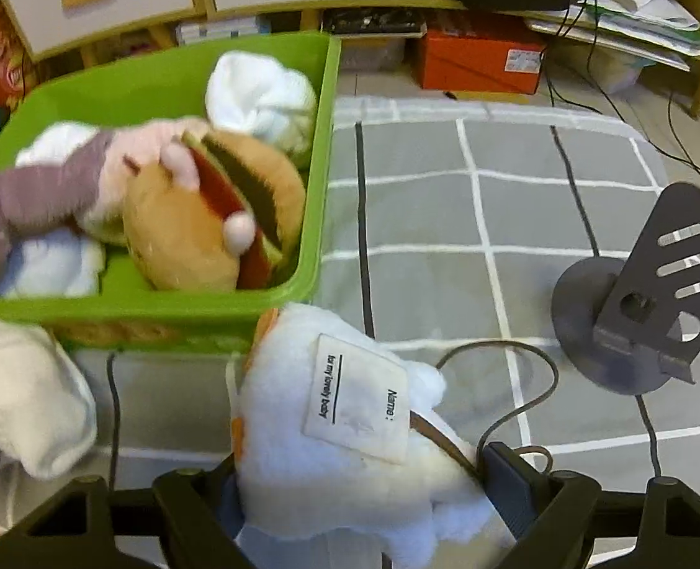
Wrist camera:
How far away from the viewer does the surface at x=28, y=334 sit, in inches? It's about 7.1in away.
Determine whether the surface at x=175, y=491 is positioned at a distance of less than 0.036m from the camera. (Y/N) N
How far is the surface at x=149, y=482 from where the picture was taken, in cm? The depth is 20.3cm.
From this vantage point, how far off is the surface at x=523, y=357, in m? Roughly 0.226m.
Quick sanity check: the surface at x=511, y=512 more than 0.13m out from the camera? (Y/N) N
